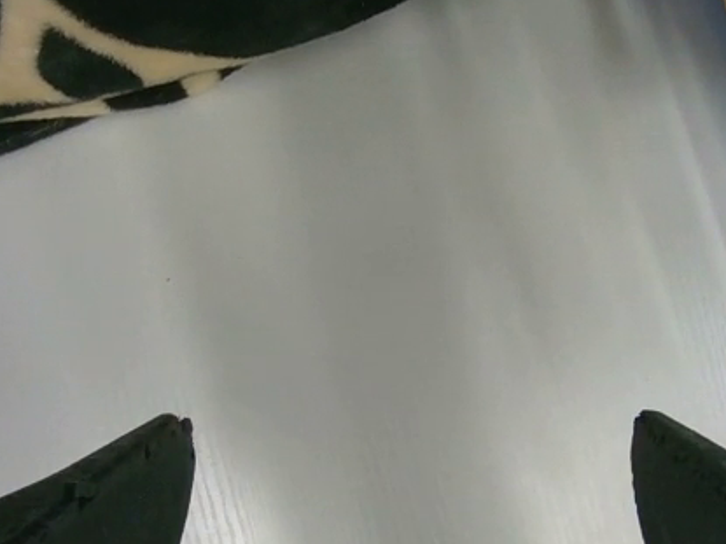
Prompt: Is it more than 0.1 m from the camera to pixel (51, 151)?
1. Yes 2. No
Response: 1. Yes

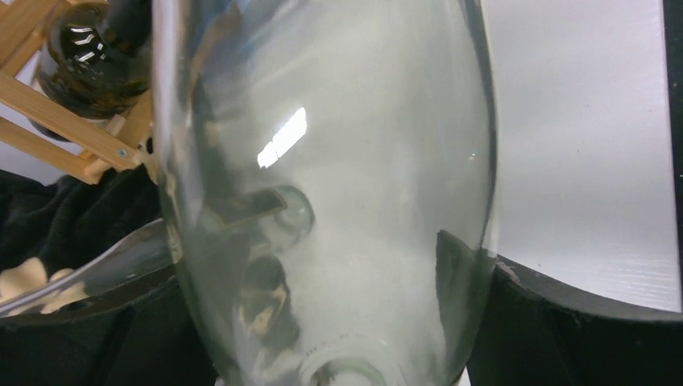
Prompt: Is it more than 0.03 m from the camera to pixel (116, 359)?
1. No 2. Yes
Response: 2. Yes

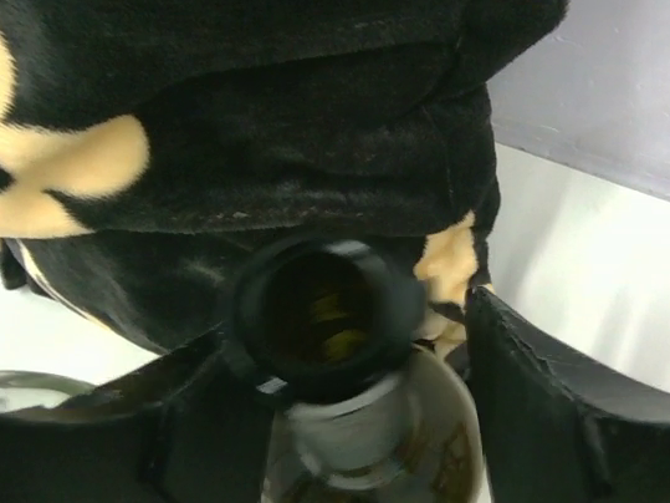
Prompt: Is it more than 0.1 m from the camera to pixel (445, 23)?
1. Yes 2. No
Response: 1. Yes

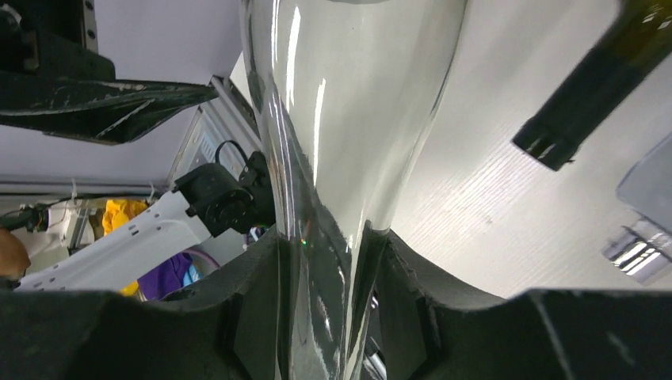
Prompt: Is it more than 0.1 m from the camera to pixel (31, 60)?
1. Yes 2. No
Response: 1. Yes

